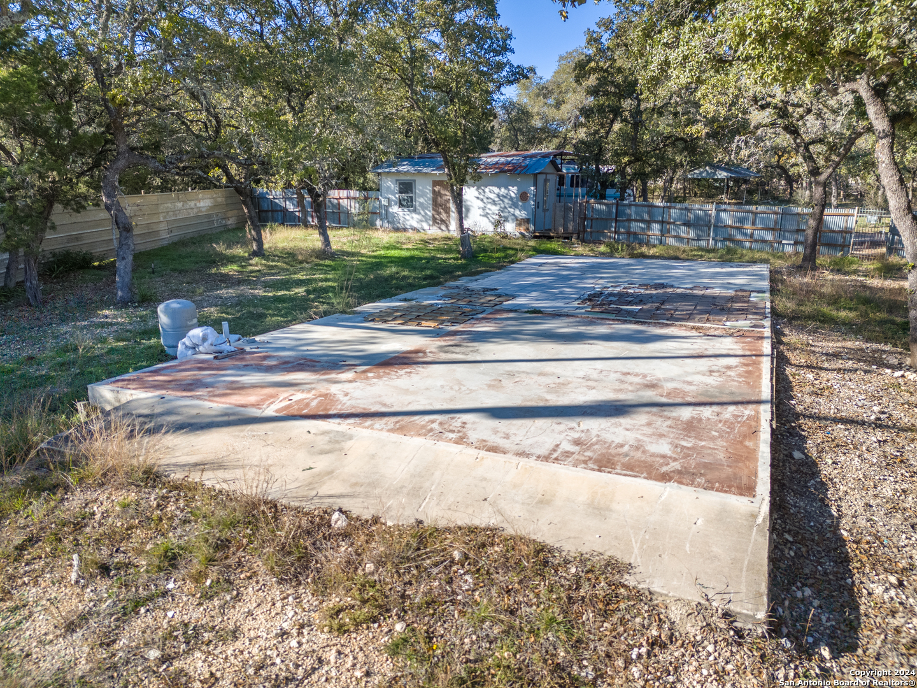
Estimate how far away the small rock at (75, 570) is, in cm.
361.7
